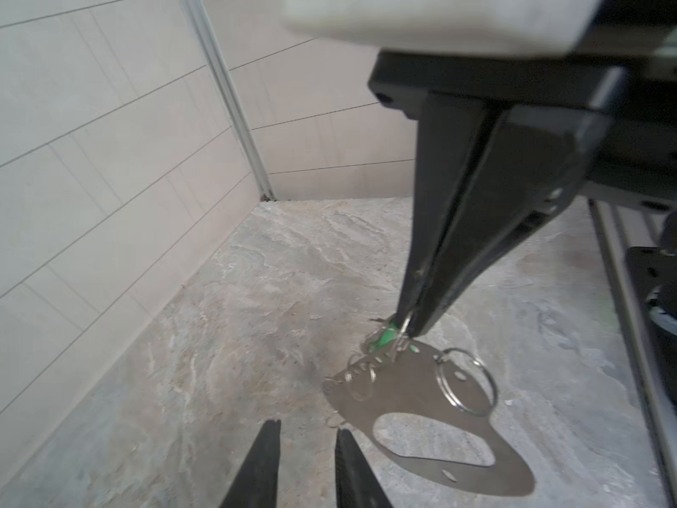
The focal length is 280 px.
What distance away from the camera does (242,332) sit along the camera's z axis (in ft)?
1.536

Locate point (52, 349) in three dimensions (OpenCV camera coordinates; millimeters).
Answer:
(-483, 149, 416)

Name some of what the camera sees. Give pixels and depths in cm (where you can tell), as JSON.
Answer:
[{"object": "keyring", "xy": [408, 396]}, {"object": "green key", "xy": [387, 337], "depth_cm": 12.0}]

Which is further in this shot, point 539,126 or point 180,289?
point 180,289

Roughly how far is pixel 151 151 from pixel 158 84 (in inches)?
5.24

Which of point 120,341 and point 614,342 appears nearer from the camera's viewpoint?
point 614,342

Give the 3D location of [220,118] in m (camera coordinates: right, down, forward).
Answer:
(-0.306, -0.321, 0.709)

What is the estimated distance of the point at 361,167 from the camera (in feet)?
2.389

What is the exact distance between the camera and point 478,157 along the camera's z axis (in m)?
0.094

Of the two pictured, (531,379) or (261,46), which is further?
(261,46)

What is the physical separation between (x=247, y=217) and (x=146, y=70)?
0.363 m

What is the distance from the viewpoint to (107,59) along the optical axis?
19.08 inches

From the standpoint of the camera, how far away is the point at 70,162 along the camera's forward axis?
437 mm

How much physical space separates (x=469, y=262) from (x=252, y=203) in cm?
80.2

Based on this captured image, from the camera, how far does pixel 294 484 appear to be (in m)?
0.293

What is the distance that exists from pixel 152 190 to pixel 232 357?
38.0 cm

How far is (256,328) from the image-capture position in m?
0.468

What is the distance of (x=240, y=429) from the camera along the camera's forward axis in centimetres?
34.7
